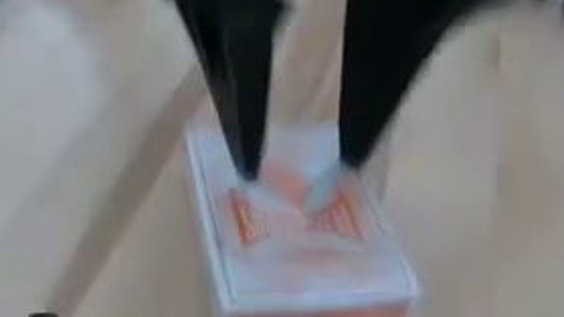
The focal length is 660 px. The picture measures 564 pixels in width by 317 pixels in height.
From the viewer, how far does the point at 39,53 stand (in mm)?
332

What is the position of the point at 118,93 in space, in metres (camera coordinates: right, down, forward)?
(-0.079, -0.031, 0.313)

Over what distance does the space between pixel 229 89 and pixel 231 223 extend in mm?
47

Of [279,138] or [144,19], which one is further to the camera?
[144,19]

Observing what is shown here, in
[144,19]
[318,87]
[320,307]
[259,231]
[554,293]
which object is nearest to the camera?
[320,307]

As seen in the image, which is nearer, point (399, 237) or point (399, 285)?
point (399, 285)

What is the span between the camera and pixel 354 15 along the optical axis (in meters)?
0.25

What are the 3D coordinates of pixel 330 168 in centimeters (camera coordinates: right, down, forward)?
(1.8, 0.5, 26.3)

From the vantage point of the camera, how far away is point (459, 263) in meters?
0.26

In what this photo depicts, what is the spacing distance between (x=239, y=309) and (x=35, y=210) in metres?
0.10

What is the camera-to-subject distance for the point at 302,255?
223mm

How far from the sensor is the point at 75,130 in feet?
0.94

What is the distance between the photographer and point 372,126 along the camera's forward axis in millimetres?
247

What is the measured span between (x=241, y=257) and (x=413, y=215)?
0.09m

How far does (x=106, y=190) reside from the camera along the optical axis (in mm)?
261

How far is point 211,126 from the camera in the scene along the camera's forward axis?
0.995 feet

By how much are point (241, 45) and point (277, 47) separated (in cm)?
16.3

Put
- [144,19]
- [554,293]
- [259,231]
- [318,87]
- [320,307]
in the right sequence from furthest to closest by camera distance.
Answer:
[144,19], [318,87], [554,293], [259,231], [320,307]

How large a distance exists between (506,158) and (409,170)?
48mm

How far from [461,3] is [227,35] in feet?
0.25

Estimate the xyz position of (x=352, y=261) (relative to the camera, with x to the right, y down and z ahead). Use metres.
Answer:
(0.024, 0.035, 0.225)

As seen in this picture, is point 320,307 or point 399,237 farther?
point 399,237

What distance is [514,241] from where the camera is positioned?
26.9cm
